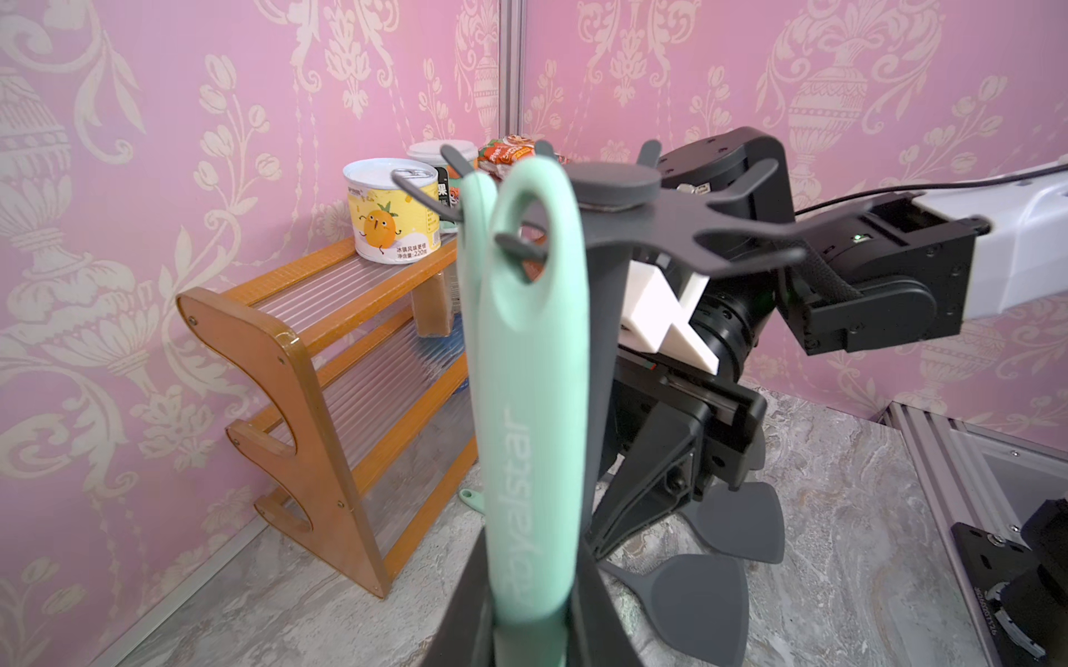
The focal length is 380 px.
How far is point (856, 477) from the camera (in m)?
0.51
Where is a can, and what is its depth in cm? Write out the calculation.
Pixel: (395, 225)
Endpoints: (389, 158), (394, 263)
Span in pixels = √((394 - 389)² + (263 - 158)²) = 105 px
Physical span ≈ 8.8 cm
Distance = focal length × physical span / span in pixels = 380 × 8.8 / 105 = 31.8 cm
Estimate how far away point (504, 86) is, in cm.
65.4
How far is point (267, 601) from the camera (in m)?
0.37
